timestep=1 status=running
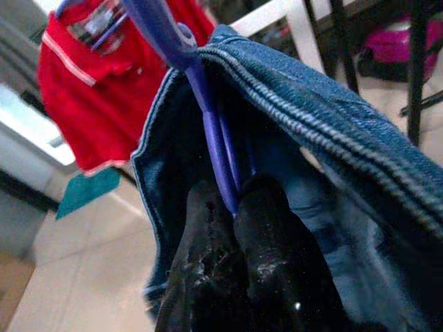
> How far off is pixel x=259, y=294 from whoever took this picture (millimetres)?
55 mm
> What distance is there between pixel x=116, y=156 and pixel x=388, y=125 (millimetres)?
591 mm
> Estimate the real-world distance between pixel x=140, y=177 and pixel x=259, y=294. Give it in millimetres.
73 mm
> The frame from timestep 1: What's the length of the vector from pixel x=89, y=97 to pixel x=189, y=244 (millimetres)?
538 mm
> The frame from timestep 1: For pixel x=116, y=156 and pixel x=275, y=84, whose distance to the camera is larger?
pixel x=116, y=156
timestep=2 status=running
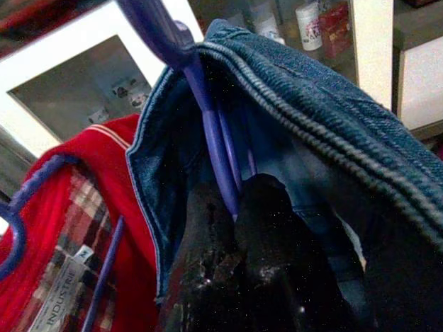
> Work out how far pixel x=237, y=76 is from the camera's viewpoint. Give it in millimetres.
72 mm
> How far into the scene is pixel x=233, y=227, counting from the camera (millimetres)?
71 mm
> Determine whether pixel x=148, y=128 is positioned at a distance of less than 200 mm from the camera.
yes
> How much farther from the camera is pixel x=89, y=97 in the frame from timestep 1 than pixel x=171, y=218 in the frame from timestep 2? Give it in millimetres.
395 mm
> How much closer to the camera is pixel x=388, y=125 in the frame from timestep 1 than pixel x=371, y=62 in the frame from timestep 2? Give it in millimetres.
395 mm
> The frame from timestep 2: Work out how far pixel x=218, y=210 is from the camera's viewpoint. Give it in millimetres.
77 mm
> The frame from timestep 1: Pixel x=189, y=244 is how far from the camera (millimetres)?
65 mm
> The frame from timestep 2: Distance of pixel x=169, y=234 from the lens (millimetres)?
130 mm
